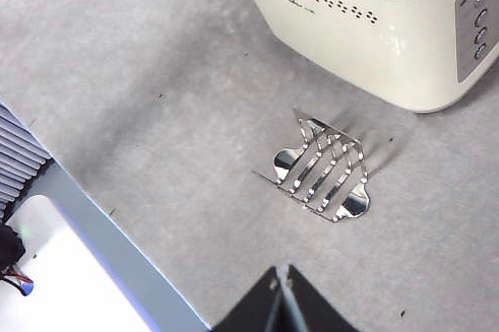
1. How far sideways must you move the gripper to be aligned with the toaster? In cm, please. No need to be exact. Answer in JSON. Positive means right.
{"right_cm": 9}
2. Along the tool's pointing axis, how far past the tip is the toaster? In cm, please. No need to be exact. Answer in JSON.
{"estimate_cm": 23}
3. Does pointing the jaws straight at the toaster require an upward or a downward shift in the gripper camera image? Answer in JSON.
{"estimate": "up"}
